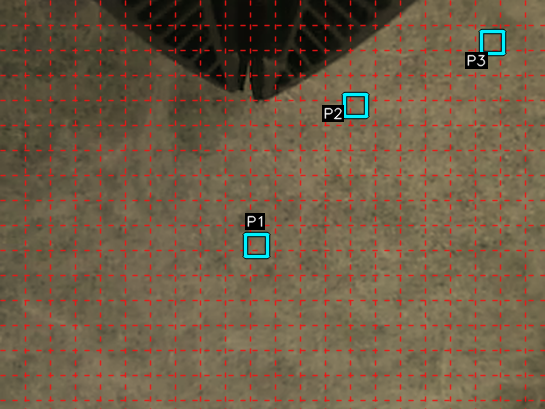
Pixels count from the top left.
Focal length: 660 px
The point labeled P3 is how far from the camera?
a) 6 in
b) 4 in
a
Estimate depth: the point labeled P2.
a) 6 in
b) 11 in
a
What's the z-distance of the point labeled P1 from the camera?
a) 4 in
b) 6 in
b
